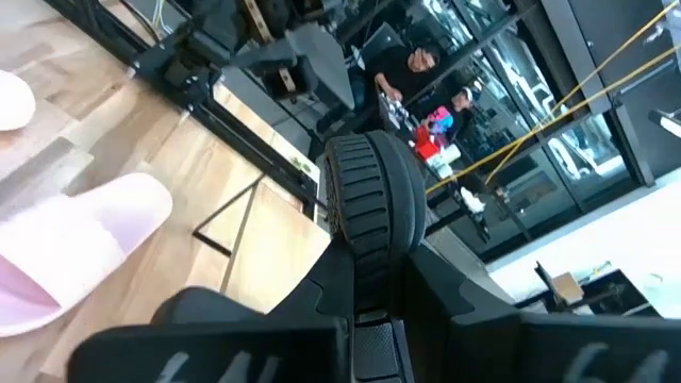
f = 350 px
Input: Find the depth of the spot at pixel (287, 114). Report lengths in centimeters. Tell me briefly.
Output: In camera coordinates, the spot at pixel (287, 114) has a depth of 316.0 centimeters.
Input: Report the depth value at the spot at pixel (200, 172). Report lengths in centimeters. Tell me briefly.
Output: Relative to the camera, the spot at pixel (200, 172) sits at a depth of 59.8 centimeters.
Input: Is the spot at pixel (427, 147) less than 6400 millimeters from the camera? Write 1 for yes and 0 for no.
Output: 1
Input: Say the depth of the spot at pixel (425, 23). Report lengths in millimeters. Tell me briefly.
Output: Seen from the camera, the spot at pixel (425, 23) lies at a depth of 3492 millimeters.
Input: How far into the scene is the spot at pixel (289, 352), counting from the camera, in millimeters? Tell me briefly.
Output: In this image, the depth of the spot at pixel (289, 352) is roughly 35 millimeters.
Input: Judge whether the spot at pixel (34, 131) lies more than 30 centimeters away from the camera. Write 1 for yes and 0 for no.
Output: 1
